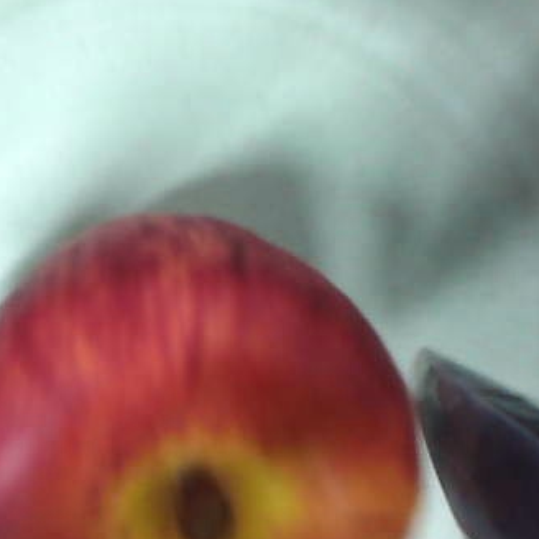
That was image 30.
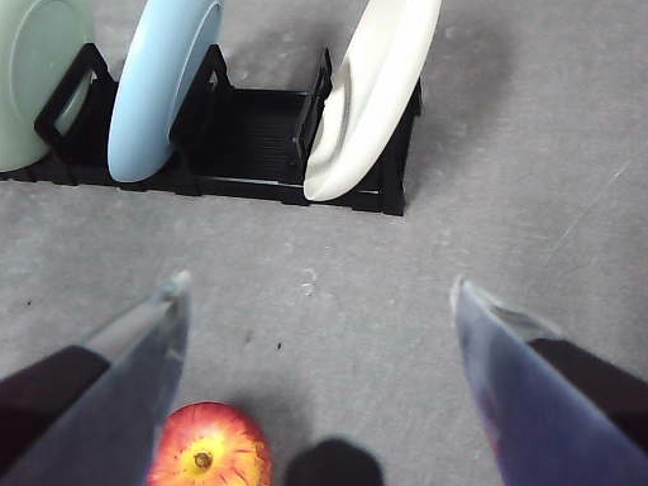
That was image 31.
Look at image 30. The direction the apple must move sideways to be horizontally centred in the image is right.
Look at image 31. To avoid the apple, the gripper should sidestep right.
